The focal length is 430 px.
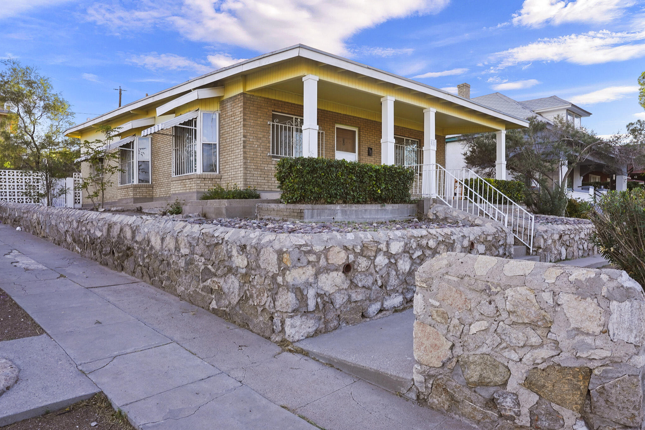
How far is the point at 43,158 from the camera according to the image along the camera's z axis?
54.7ft

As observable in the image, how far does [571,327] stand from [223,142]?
1036cm

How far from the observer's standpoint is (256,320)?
13.2ft

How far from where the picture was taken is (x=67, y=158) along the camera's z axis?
53.1 ft

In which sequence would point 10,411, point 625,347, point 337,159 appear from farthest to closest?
point 337,159, point 10,411, point 625,347

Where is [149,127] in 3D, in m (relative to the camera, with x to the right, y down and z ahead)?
(-5.27, -2.65, 13.45)

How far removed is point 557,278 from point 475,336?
1.90 ft

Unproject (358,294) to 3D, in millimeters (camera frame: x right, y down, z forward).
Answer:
(357, 786, 4179)

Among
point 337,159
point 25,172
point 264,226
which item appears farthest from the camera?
point 25,172

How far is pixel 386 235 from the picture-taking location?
4.47m

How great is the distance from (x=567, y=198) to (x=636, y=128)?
10680 mm

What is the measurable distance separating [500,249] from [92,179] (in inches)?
492

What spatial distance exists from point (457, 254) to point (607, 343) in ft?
3.14

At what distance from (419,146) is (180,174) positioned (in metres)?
7.98

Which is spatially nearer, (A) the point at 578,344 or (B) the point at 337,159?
(A) the point at 578,344

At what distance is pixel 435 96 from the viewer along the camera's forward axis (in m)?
11.8

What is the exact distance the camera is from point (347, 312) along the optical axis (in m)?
4.10

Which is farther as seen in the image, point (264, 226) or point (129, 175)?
point (129, 175)

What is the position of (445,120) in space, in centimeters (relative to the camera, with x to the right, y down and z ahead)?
(418, -318, 1444)

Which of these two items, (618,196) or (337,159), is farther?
(337,159)

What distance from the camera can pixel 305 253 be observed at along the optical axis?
12.4ft

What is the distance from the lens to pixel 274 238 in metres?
3.88

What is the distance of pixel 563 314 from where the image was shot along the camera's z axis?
6.97 feet
